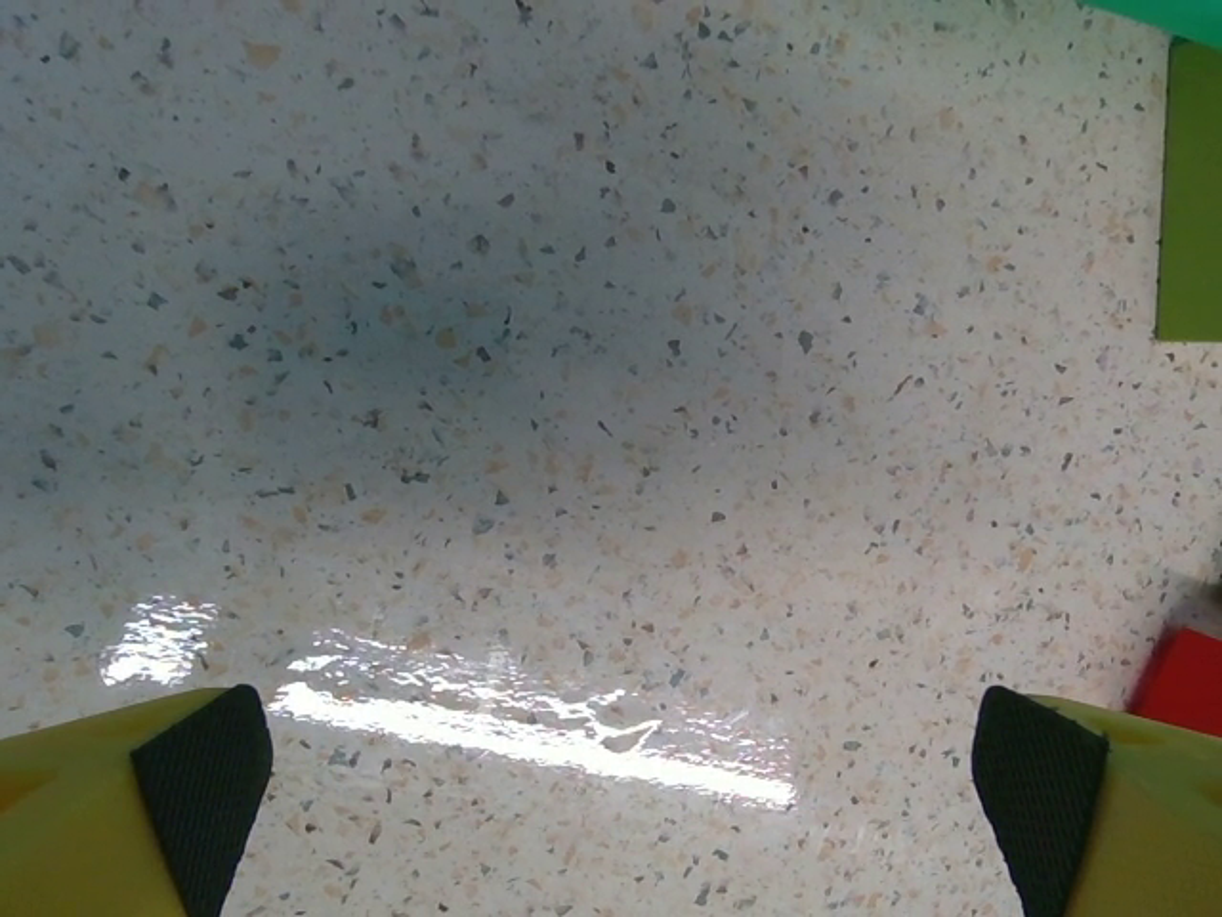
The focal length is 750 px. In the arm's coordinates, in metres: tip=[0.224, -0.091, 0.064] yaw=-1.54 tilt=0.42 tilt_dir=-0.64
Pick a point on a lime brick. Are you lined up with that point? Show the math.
Lime brick: pixel (1188, 191)
Spot straight below the gripper: (547, 592)
Gap right in the image ~ 0.141 m
Gap up in the image ~ 0.081 m
Image right, in the arm's axes = (cos(yaw), sin(yaw)) = (cos(-1.54), sin(-1.54)) = (0.031, -1.000)
Image up, in the arm's axes = (-sin(yaw), cos(yaw)) = (1.000, 0.031)
Move = gap right * image right + gap up * image up = 0.141 * (0.031, -1.000) + 0.081 * (1.000, 0.031) = (0.085, -0.138) m
Goal = tip + move = (0.224, -0.091) + (0.085, -0.138) = (0.309, -0.229) m
Distance to move = sqrt(0.085**2 + (-0.138)**2) = 0.162 m
Lined up (within 0.02 m)? 0.162 >= 0.02, so no
